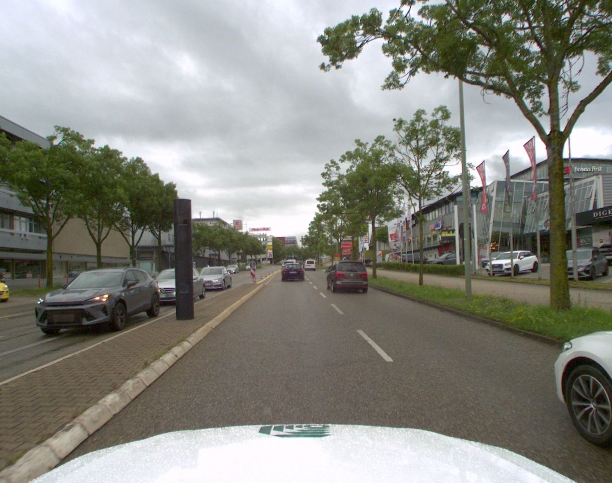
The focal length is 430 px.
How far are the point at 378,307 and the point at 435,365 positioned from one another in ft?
26.1

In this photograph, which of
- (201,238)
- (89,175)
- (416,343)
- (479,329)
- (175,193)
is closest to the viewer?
(416,343)

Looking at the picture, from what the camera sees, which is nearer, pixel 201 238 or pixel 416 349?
pixel 416 349

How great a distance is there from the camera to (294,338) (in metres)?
8.53

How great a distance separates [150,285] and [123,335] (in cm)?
397

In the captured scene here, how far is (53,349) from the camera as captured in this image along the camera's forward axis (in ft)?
26.5

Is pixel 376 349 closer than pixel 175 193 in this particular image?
Yes

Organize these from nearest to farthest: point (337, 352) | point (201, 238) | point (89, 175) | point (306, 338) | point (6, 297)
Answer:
point (337, 352) < point (306, 338) < point (6, 297) < point (89, 175) < point (201, 238)

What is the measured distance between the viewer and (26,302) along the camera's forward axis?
22.2 meters

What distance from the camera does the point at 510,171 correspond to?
24.0 m

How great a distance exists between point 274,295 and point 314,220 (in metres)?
30.3

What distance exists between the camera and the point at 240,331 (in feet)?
31.5

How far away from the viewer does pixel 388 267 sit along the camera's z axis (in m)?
52.6

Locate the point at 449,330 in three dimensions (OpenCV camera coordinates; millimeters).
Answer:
(3096, 1933, 9455)

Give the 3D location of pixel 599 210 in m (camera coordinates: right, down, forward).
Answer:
(23.74, -2.42, 36.23)

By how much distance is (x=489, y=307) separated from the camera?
37.2 feet

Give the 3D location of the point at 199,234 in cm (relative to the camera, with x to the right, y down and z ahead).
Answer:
(-1765, -108, 7015)

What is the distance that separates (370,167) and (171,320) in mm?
11327

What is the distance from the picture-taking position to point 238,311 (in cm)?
1325

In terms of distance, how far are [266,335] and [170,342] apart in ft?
7.05

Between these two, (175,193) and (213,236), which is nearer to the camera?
(175,193)

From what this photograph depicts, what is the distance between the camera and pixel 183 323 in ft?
32.5

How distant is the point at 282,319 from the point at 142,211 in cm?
3187
